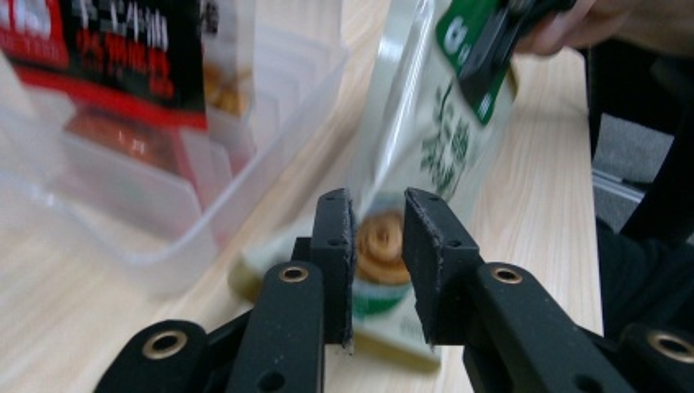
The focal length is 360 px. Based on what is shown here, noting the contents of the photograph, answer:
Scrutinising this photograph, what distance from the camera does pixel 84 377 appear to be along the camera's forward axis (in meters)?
0.159

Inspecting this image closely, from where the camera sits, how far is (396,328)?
0.539ft

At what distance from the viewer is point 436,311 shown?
0.259 ft

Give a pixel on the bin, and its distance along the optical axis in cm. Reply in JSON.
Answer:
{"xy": [164, 203], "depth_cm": 17.1}

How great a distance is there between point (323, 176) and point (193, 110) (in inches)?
4.84

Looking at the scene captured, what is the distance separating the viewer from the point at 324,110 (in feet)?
0.937

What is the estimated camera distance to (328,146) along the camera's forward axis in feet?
0.923

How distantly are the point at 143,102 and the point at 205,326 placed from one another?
111 millimetres

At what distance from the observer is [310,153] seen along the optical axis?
27.4 centimetres

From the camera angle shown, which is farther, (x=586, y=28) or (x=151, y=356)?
(x=586, y=28)

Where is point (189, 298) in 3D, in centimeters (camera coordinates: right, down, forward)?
(-8.3, 5.5, 18.8)

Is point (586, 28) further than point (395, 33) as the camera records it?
Yes

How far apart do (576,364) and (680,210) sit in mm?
468

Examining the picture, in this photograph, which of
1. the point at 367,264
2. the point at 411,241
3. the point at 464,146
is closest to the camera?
the point at 411,241

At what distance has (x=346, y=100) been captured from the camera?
0.328 meters

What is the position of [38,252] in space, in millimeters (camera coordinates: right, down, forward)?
(-170, 32, 195)

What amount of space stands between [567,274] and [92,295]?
277 mm

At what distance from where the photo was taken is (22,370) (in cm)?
15.8
